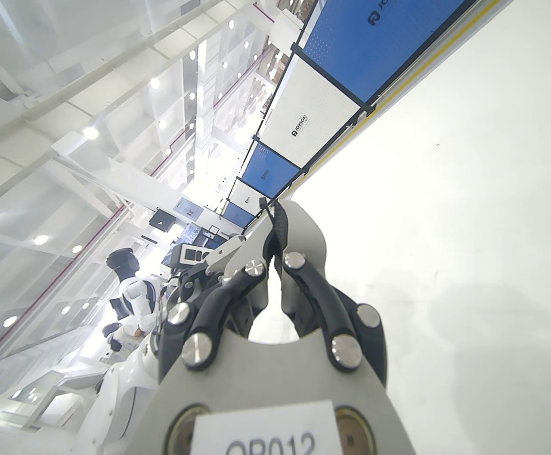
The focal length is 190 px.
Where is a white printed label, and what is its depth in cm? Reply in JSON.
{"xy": [304, 428], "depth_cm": 4.3}
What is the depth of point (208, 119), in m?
5.14
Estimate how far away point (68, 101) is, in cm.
253.4
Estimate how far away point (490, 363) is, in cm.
12.1
